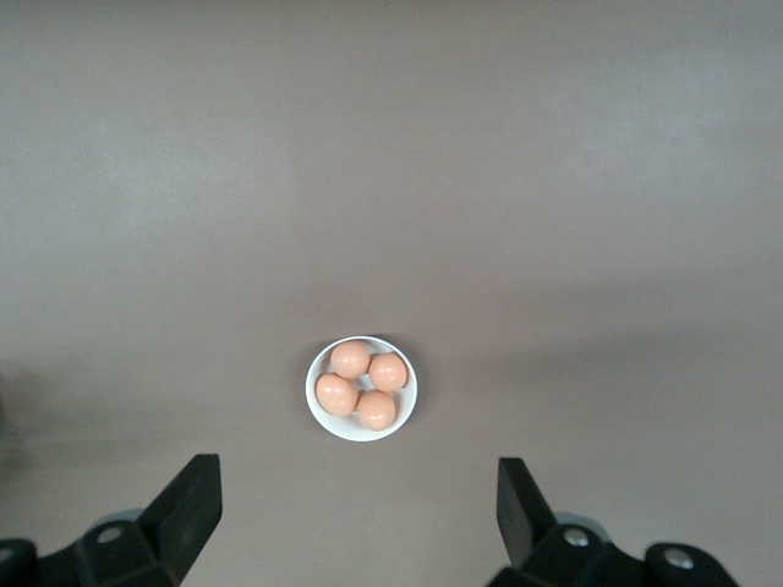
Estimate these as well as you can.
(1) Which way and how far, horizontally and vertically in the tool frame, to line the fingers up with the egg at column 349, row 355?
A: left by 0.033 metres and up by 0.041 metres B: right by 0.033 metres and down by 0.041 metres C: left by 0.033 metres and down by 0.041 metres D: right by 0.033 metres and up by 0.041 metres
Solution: C
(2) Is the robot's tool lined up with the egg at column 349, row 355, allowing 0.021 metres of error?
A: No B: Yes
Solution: A
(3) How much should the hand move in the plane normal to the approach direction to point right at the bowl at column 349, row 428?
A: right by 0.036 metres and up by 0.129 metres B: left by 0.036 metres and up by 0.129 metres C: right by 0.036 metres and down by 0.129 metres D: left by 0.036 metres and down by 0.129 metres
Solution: D
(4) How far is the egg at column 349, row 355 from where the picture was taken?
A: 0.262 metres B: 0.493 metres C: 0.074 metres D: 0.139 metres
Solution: B
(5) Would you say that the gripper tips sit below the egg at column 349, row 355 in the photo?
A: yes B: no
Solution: A
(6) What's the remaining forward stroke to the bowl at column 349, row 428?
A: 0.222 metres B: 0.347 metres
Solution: B
